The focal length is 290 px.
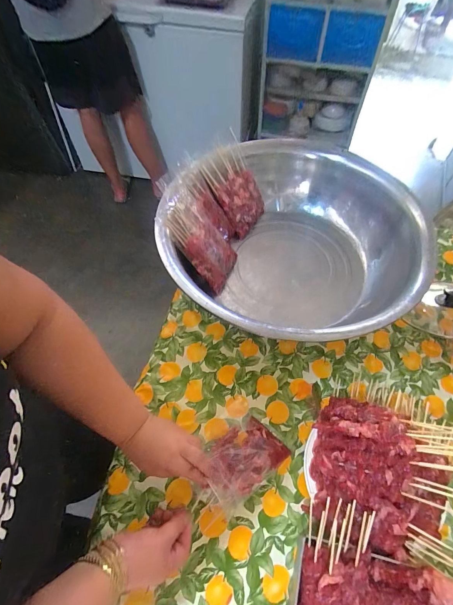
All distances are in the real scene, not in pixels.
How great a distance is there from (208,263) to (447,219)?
1169mm

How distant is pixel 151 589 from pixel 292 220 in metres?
0.88

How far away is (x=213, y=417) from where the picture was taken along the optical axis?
0.56 meters

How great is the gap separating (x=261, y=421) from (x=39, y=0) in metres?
1.76

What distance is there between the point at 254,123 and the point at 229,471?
6.848ft

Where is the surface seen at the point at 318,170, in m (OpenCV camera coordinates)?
(0.246, -0.336, 0.815)

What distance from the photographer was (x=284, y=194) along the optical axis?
0.87 meters

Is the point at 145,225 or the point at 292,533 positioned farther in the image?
the point at 145,225

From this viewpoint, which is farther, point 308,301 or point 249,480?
point 308,301

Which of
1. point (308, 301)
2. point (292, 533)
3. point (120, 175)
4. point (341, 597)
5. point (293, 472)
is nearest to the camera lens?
point (341, 597)

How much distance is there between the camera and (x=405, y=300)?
0.55m

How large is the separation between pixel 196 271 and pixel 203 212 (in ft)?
0.53

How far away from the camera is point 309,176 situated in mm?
825

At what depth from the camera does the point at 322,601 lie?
35.0 cm

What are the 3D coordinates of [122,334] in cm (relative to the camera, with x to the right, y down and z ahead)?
(-51.0, 17.5, 146.7)

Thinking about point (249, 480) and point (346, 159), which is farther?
point (346, 159)

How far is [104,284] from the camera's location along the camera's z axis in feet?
5.33

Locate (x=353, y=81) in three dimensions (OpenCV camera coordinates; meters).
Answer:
(0.711, -1.199, 1.774)

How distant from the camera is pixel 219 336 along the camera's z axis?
2.203 feet

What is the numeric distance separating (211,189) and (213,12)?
113.2 centimetres

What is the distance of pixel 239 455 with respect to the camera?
50.0 cm

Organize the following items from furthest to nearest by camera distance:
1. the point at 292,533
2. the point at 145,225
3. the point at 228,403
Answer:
the point at 145,225, the point at 228,403, the point at 292,533

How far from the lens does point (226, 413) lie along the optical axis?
22.38 inches
